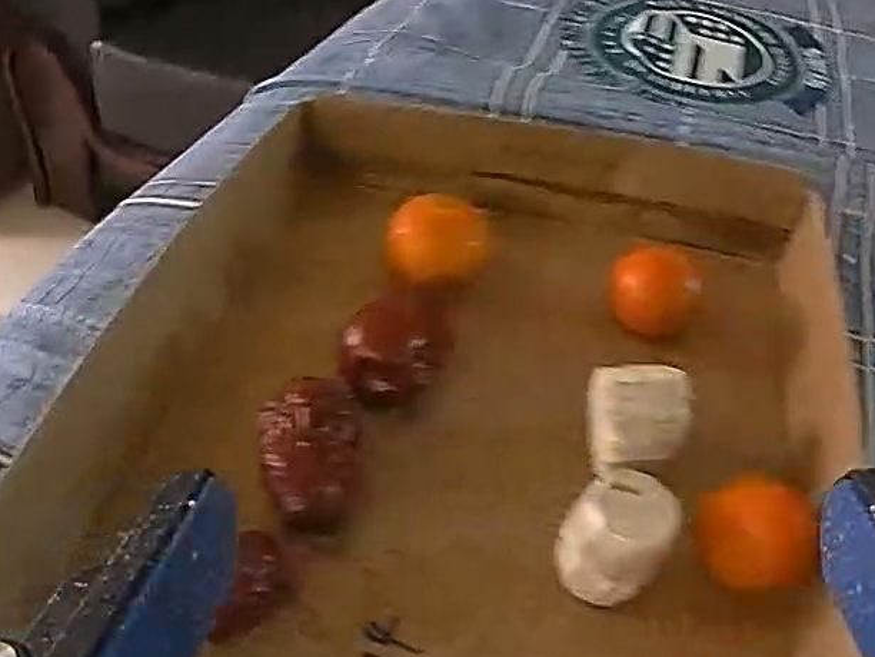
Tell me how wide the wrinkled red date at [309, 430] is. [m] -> ~0.026 meters
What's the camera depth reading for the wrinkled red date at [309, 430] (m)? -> ~0.222 meters
